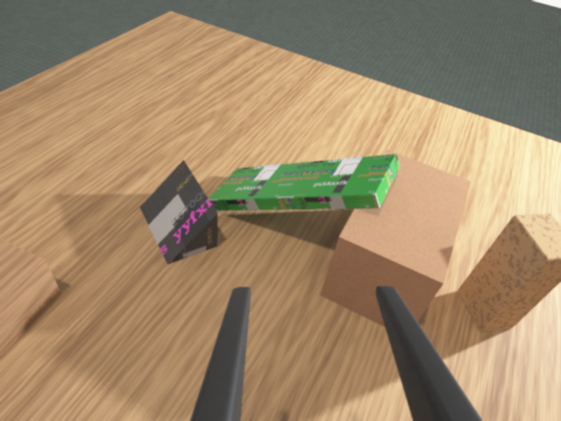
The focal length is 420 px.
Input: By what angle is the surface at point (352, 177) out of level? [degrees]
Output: 31 degrees
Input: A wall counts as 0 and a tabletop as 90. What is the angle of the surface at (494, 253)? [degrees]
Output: 0 degrees
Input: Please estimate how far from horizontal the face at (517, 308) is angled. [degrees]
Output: 90 degrees
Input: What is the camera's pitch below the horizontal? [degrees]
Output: 46 degrees
